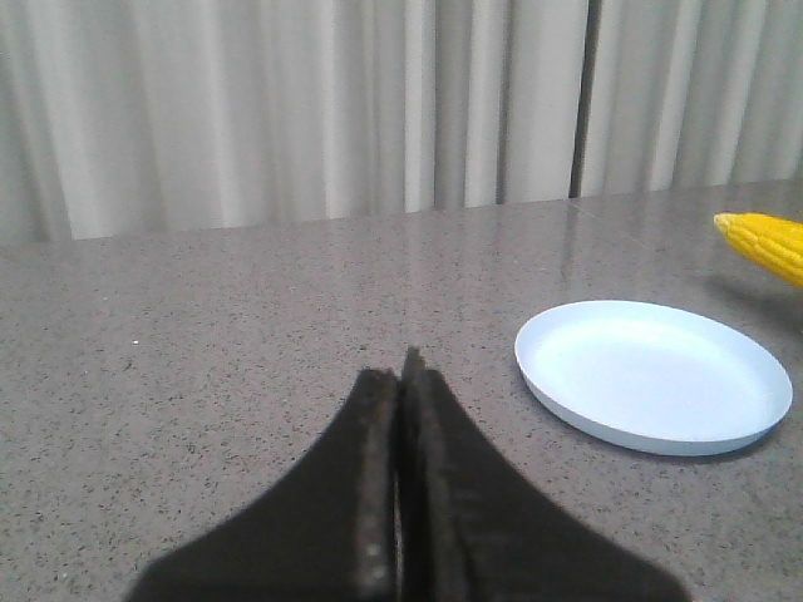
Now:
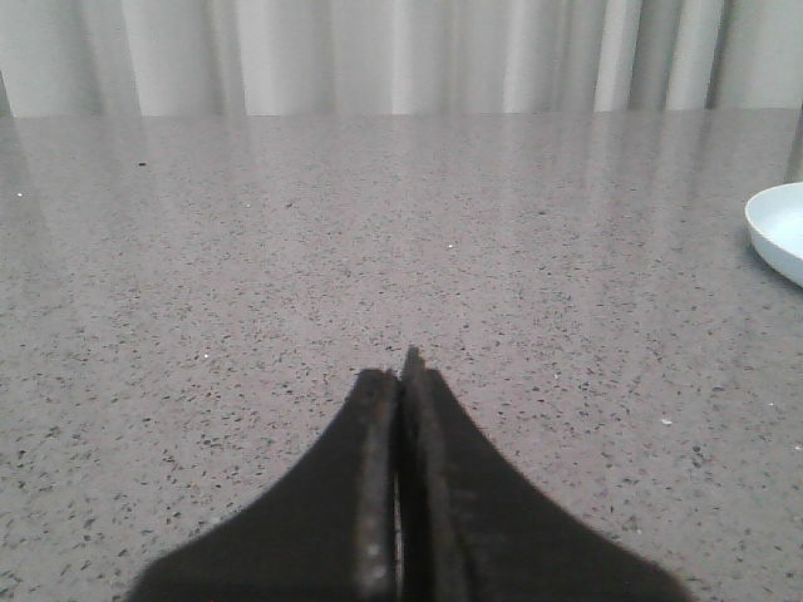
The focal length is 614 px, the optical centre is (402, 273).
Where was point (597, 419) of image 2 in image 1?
hidden
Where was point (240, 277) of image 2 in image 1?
[88, 471]
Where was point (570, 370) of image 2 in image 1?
hidden
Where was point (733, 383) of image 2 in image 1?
hidden
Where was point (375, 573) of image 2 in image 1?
on the gripper
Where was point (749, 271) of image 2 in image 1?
[517, 398]
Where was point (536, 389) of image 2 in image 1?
hidden
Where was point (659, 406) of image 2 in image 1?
hidden
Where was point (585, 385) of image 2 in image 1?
hidden
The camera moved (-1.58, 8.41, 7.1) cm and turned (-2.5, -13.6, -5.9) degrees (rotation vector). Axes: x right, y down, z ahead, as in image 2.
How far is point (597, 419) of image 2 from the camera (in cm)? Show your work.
In image 1: hidden, so can't triangulate
Depth: about 23.1 cm
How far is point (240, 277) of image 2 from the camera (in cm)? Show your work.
In image 1: (88, 471)
Lens distortion: small
Without the rotation = (88, 471) rotated by (2.5, 13.6, 5.9) degrees = (242, 403)
Disparity in y = 403 - 277 = 126 px
Pixels from centre = 403 - 273 = 130 px
Depth = (focal length * move down - pixels from centre * move ahead) / disparity = (614 * 8.41 - 130 * 7.1) / 126 = (5163.74 - 923) / 126 = 4240.74 / 126 = 33.7 cm
